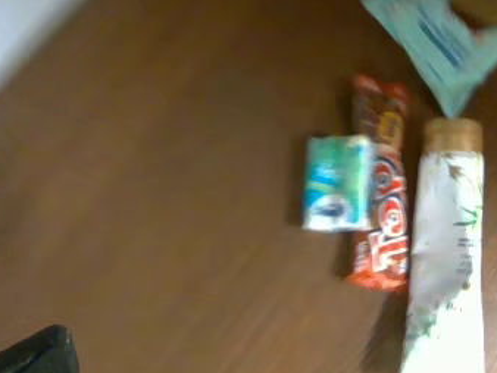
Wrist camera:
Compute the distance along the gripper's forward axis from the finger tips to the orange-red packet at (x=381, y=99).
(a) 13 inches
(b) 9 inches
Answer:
(a) 13 inches
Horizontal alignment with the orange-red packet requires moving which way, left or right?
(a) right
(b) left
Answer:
(a) right
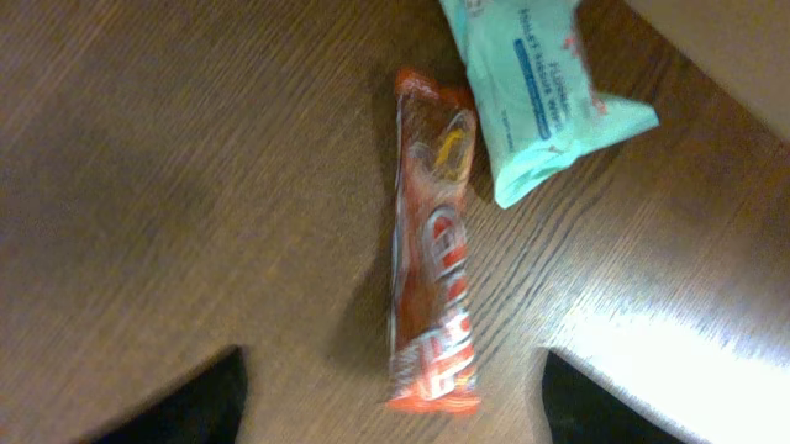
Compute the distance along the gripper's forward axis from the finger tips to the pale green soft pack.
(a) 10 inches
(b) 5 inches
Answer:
(b) 5 inches
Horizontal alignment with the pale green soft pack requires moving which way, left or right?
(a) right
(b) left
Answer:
(a) right
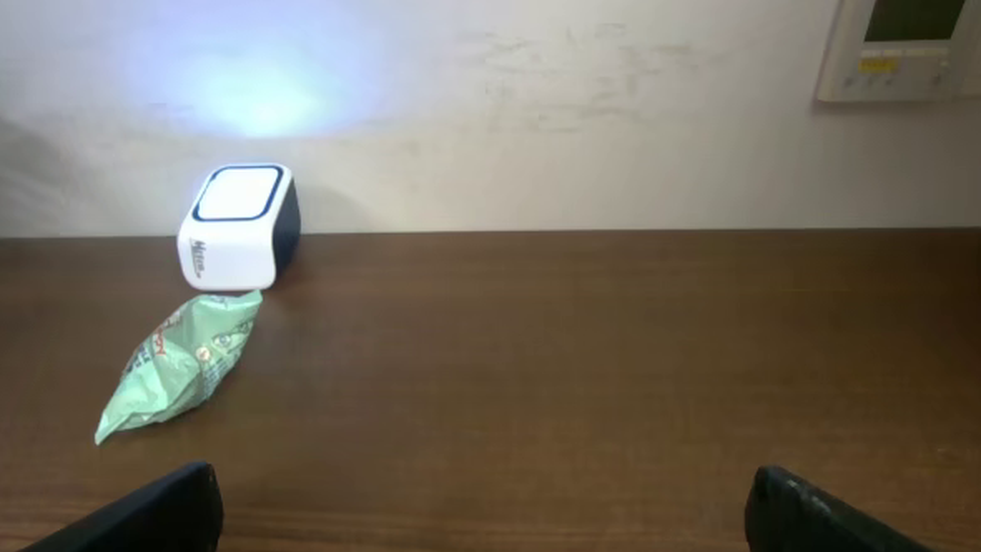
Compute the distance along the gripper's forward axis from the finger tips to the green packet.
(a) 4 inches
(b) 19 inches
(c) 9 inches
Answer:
(c) 9 inches
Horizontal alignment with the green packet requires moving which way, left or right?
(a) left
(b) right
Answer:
(a) left
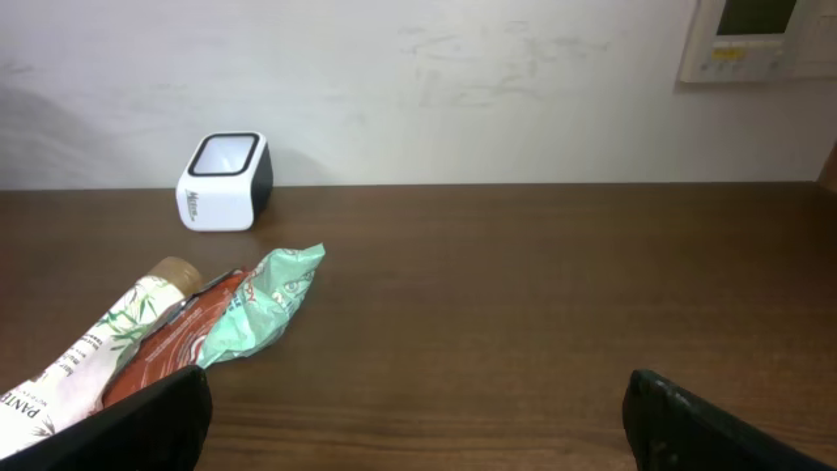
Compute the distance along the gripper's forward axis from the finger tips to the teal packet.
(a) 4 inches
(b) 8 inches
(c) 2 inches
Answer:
(b) 8 inches
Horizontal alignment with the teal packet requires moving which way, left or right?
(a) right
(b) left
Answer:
(b) left
